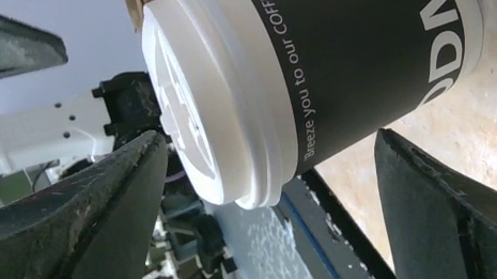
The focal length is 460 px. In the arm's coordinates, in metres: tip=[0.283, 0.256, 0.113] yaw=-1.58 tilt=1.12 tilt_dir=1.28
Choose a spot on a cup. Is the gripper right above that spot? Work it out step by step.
Cup: pixel (299, 52)
Spot straight below the gripper: (315, 123)
Error right in the picture ≈ -0.007 m
Error up in the picture ≈ 0.024 m
Picture right, in the arm's axes = (cos(yaw), sin(yaw)) = (cos(-1.58), sin(-1.58)) = (-0.009, -1.000)
Picture up, in the arm's axes = (-sin(yaw), cos(yaw)) = (1.000, -0.009)
Move = error right × picture right + error up × picture up = -0.007 × (-0.009, -1.000) + 0.024 × (1.000, -0.009) = (0.024, 0.007) m
Target = tip + move = (0.283, 0.256) + (0.024, 0.007) = (0.307, 0.263) m
Distance to move = √(0.024² + 0.007²) = 0.025 m
Lined up (within 0.02 m)? 0.025 ≥ 0.02, so no
